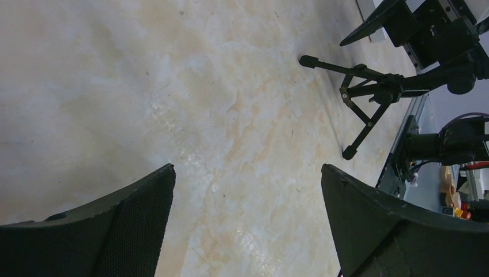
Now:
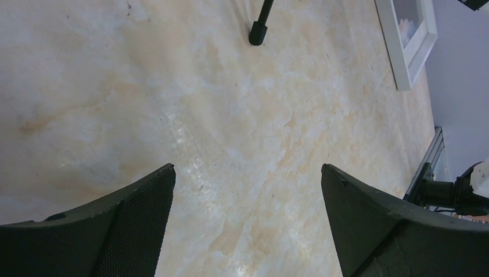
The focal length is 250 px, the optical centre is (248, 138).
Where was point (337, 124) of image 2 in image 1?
[299, 95]
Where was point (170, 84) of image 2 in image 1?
[39, 91]
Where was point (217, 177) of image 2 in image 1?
hidden
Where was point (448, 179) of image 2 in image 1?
[434, 128]
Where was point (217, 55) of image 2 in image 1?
[109, 38]
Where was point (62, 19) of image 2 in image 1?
out of view
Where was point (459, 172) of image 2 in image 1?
[445, 121]
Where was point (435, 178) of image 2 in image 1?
[420, 130]
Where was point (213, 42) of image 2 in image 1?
[99, 22]
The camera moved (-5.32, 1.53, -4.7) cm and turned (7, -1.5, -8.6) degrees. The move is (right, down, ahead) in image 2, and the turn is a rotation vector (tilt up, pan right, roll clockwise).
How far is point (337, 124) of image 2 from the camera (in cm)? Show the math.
In image 1: (299, 95)
Lens distortion: small
Without the rotation = (299, 95) rotated by (-7, 1.5, 8.6) degrees = (309, 134)
Parallax in x = 309 - 337 = -28 px
Pixels from centre = 309 - 248 = 61 px
Depth = (focal length × move right - pixels from centre × move ahead) / parallax = (250 × (-5.32) - 61 × (-4.7)) / (-28) = (-1330 - (-286.7)) / (-28) = -1043.3 / (-28) = 37.3 cm
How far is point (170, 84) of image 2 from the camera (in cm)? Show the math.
In image 1: (39, 91)
Lens distortion: small
Without the rotation = (39, 91) rotated by (-7, 1.5, 8.6) degrees = (61, 94)
Parallax in x = 61 - 170 = -109 px
Pixels from centre = 61 - 248 = -187 px
Depth = (focal length × move right - pixels from centre × move ahead) / parallax = (250 × (-5.32) - (-187) × (-4.7)) / (-109) = (-1330 - 878.9) / (-109) = -2208.9 / (-109) = 20.3 cm
